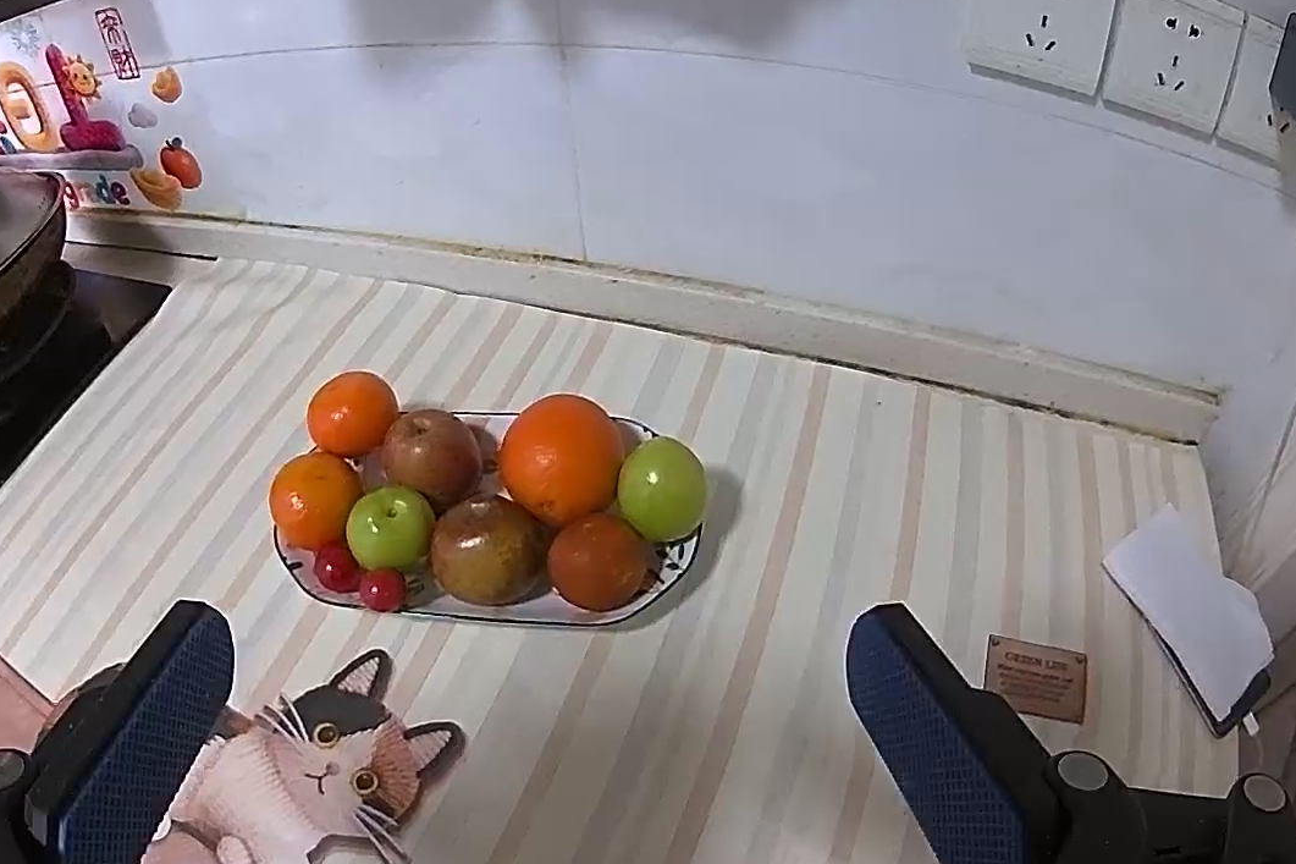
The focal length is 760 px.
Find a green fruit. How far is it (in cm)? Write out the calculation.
Pixel: (661, 488)
Edge pixels: (662, 436), (662, 541)
Size in the image = 541 − 436 = 105 px
Real size ≈ 5.9 cm
Distance = focal length × real size ÷ size in the image = 760 × 5.9 ÷ 105 = 42.7 cm
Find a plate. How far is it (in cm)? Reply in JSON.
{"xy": [674, 559], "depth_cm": 43.3}
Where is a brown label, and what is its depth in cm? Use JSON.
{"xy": [1041, 681], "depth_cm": 35.4}
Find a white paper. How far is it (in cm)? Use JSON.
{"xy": [1163, 565], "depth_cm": 36.7}
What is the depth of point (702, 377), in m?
0.562
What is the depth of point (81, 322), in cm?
72.1
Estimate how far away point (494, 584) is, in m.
0.409
